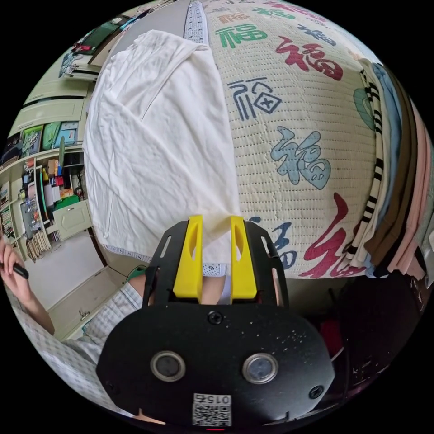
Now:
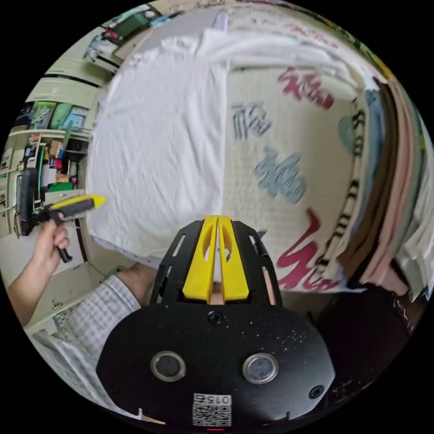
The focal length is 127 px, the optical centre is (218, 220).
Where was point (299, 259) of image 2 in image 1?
[328, 249]
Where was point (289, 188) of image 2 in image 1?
[313, 173]
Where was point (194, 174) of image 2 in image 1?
[201, 165]
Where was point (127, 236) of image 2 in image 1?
[138, 241]
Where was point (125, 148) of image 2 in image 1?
[120, 149]
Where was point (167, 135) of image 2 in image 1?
[162, 126]
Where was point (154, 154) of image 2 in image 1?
[152, 149]
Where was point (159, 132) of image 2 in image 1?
[154, 124]
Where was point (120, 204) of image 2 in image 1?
[125, 209]
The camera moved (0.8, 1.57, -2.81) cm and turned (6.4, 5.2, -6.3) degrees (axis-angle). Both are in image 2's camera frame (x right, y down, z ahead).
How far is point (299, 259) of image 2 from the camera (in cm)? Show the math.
Same point in image 1: (328, 249)
Lens distortion: too large to triangulate
Depth ≈ 20.1 cm
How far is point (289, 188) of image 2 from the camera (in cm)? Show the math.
Same point in image 1: (313, 173)
Lens distortion: too large to triangulate
Depth ≈ 18.2 cm
